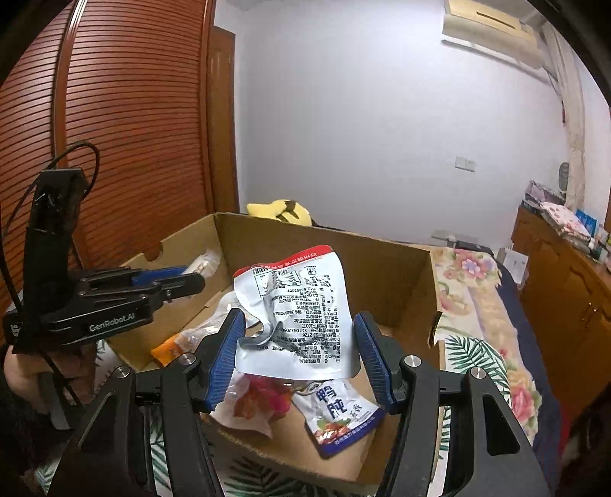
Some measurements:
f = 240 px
Which object lies further away from the lens, the surface at x=139, y=176 or the surface at x=358, y=254?
The surface at x=139, y=176.

For the surface at x=186, y=343 and the surface at x=413, y=232, which is farther from the camera?
The surface at x=413, y=232.

From this vantage point, how far off is the surface at x=247, y=220 (centimetres)?
32.3 cm.

How far apart are the surface at x=161, y=354 and the surface at x=177, y=346 in real space, point to point (centimetres)?
2.6 cm.

Tell me how far it is between the surface at x=139, y=176 and the surface at x=413, y=232. (in centimetres)
191.8 cm.

What's the depth to the surface at x=177, y=346 (centimetres)?
24.3 cm.

How far does the camera sit from the surface at x=161, y=354 (centimetres)?
23.4 cm.

how far away is the surface at x=247, y=220 from the surface at x=358, y=254
(in centimetres)
15.8 cm.

